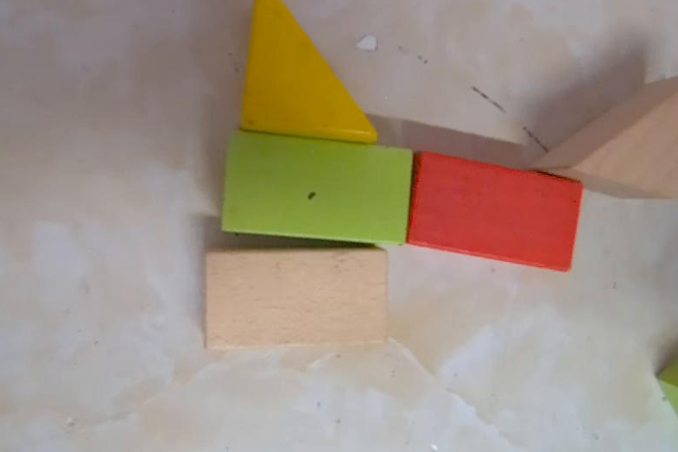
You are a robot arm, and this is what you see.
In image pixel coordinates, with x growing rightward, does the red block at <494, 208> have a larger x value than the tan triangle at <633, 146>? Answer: No
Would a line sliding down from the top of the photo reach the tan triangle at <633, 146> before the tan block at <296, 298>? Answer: Yes
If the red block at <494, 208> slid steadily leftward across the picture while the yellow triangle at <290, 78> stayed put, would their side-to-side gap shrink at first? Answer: Yes
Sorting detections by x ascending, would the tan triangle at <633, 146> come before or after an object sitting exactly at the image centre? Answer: After
